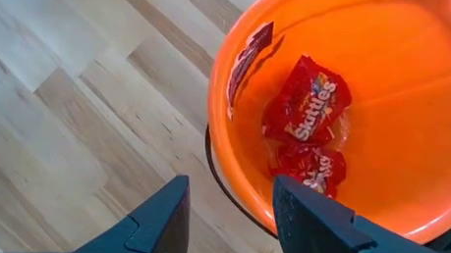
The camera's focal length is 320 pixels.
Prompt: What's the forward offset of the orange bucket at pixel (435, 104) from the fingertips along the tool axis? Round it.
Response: That'd be 4 inches.

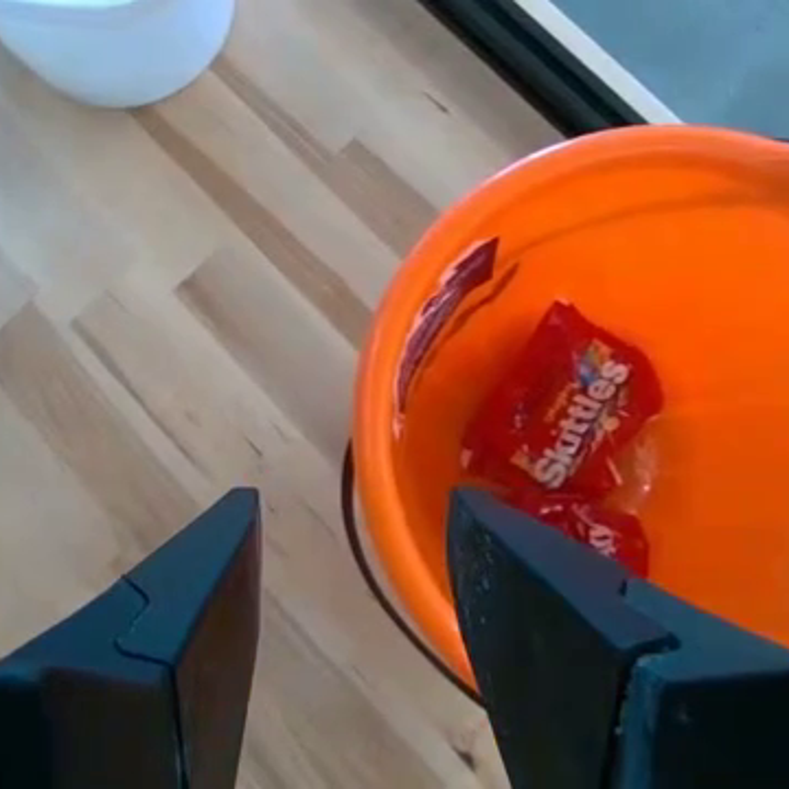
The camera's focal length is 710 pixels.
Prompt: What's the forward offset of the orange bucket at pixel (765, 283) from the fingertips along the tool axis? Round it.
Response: That'd be 5 inches.

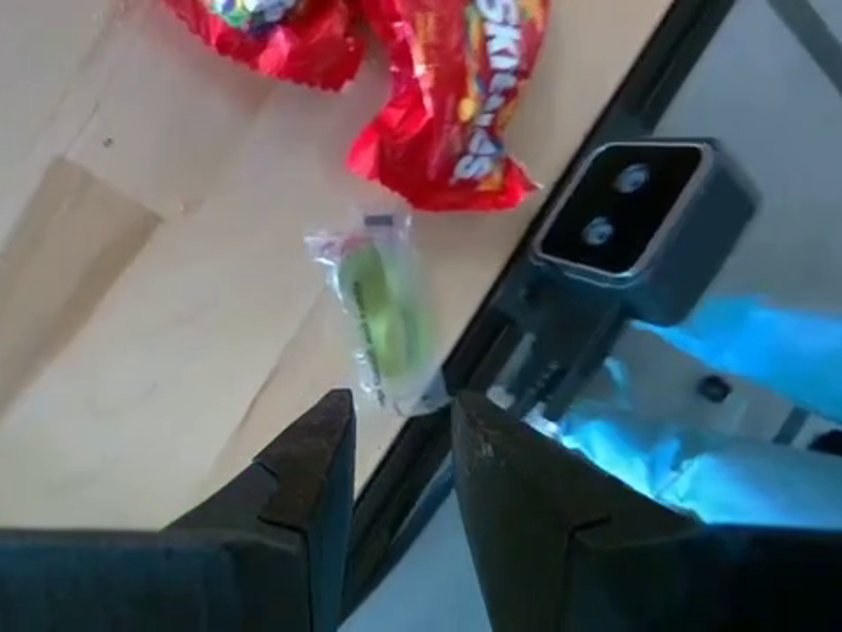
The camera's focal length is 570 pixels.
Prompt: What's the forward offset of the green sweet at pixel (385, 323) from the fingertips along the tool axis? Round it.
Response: That'd be 3 inches.

